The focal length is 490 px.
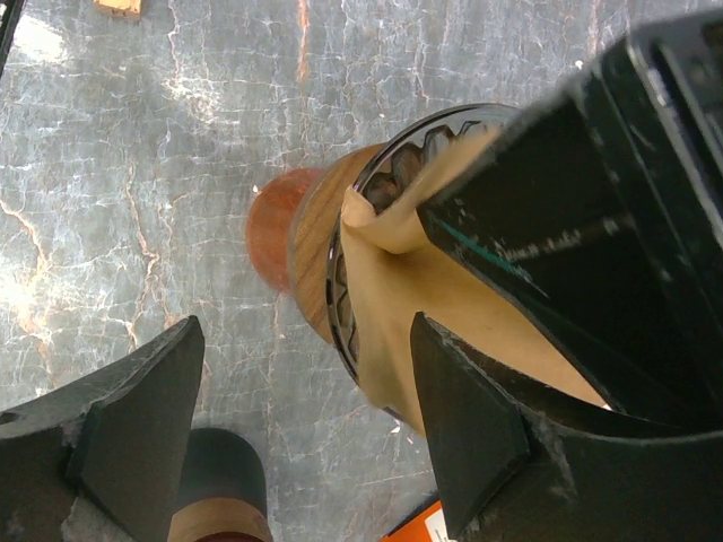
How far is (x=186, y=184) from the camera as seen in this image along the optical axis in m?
0.31

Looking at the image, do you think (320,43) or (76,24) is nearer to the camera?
(76,24)

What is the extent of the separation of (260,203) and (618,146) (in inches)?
10.68

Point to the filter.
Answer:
(411, 294)

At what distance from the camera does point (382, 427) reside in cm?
39.5

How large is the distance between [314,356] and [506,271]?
0.850 feet

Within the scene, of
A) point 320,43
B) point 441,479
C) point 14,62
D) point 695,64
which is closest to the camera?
point 695,64

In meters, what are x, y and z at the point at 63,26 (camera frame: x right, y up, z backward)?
(-0.174, 0.143, -0.267)

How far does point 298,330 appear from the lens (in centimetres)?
35.4

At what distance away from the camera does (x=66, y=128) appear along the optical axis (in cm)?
27.5

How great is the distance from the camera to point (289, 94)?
0.33m

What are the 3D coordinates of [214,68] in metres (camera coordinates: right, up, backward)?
(-0.095, 0.130, -0.305)

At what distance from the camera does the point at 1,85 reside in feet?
0.85

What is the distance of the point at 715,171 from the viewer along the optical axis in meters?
0.07

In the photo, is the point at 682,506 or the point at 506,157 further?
the point at 506,157

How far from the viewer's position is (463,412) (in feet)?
0.33

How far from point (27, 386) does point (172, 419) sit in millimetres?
243

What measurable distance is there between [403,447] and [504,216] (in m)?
0.33
